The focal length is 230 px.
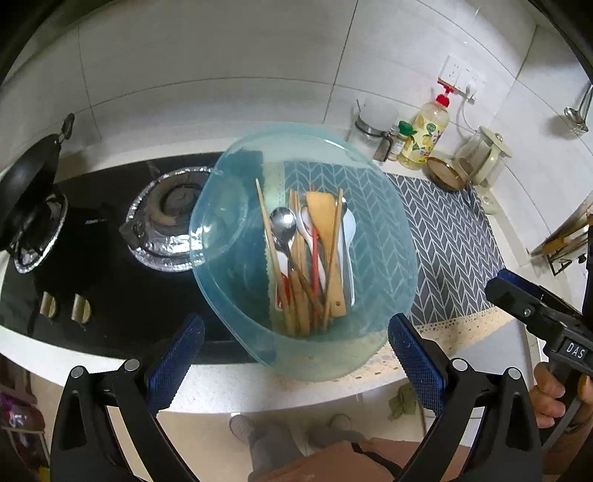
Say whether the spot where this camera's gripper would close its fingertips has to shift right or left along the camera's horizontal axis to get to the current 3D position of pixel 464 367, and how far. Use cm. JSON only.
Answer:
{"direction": "right", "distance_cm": 6.3}

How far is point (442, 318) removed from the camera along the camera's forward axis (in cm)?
32.9

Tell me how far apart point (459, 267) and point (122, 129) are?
854 millimetres

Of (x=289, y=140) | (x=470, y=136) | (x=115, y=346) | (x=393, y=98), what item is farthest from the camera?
(x=470, y=136)

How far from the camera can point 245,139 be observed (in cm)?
29.0

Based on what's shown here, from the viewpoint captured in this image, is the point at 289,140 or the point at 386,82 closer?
the point at 289,140

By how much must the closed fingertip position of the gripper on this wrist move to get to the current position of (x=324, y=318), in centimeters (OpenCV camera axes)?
(3.6, 5.1, 15.0)

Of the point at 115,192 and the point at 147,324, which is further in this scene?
the point at 115,192

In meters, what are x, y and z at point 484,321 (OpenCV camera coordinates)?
(0.388, 0.146, 0.334)

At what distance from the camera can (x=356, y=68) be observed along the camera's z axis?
38.0cm

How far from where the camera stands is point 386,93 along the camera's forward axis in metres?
0.437

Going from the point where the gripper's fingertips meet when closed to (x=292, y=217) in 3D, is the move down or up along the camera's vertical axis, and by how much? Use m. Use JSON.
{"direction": "up", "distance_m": 0.082}

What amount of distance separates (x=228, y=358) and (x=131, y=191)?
14.63 inches

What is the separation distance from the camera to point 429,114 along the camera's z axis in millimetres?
413

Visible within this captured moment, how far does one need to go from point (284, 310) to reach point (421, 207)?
0.404m

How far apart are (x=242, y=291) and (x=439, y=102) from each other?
0.606 m

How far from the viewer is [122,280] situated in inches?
10.84

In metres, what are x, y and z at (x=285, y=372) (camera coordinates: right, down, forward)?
(-0.008, 0.090, 0.153)

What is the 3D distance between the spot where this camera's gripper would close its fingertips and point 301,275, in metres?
0.171

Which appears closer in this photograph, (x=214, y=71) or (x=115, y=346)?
(x=115, y=346)

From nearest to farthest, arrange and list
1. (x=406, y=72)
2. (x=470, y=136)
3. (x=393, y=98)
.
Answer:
(x=406, y=72) → (x=393, y=98) → (x=470, y=136)

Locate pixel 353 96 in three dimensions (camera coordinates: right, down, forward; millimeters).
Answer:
(137, -370, 448)

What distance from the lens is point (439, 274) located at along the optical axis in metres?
0.376

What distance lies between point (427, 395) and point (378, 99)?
1.990 feet

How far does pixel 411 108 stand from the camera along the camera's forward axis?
0.475m

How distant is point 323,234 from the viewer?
1.097ft

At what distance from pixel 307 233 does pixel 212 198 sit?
156 mm
